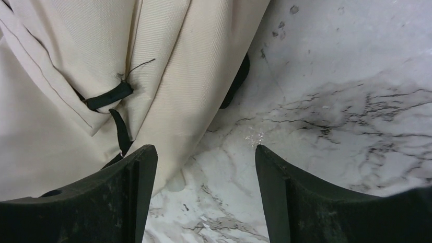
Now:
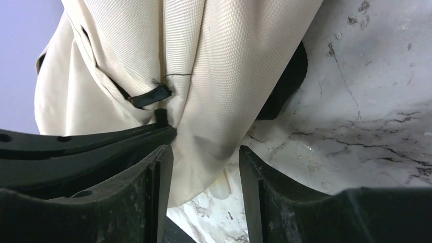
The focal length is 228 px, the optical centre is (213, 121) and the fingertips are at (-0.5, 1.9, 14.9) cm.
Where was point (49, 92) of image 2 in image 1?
out of view
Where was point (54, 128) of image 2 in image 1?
out of view
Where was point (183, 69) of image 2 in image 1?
[155, 65]
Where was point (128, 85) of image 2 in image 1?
[84, 86]
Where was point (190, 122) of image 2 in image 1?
[157, 120]
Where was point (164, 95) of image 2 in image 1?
[125, 93]
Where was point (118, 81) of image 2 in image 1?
[73, 82]
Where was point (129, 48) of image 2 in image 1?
[98, 47]
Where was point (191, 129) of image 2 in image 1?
[157, 128]
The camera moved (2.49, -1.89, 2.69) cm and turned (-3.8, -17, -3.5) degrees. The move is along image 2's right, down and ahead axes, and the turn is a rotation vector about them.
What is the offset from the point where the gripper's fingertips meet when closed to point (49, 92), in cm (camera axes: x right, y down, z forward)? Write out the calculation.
Match in image 1: out of view, so can't triangulate
Estimated depth ≈ 28.6 cm
Right of the camera ≈ -20.9 cm
Down from the camera ≈ -3.7 cm
From the fingertips = (right, down, depth) − fingertips = (-20.9, -3.7, 28.6) − (-0.5, 1.9, 14.9) = (-20.4, -5.6, 13.7) cm
Between the fingers? no
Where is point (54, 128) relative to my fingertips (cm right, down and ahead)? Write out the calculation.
Match in image 1: out of view, so can't triangulate
Estimated depth ≈ 28.3 cm
Right of the camera ≈ -20.0 cm
Down from the camera ≈ 1.0 cm
From the fingertips = (right, down, depth) − fingertips = (-20.0, 1.0, 28.3) − (-0.5, 1.9, 14.9) = (-19.5, -0.9, 13.4) cm
Between the fingers? no
